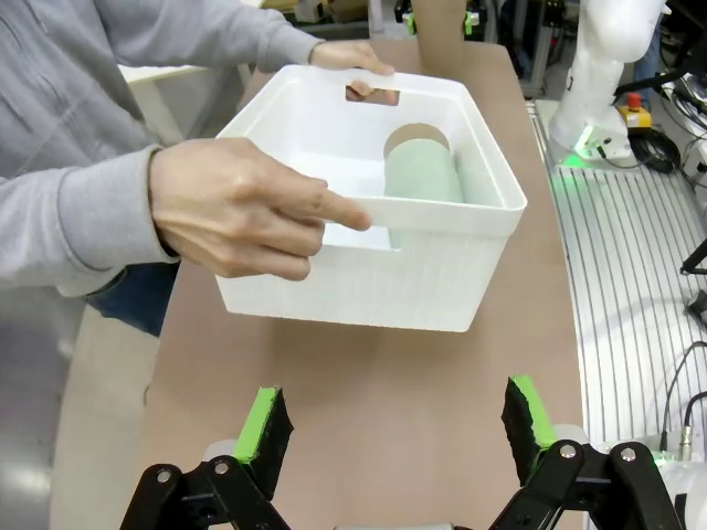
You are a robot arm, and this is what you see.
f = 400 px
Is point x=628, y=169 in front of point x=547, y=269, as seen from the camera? no
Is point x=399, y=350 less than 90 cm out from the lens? yes
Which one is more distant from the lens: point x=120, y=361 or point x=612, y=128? point x=120, y=361
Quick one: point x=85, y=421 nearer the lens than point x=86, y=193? no
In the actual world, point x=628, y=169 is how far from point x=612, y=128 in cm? 11.5 cm
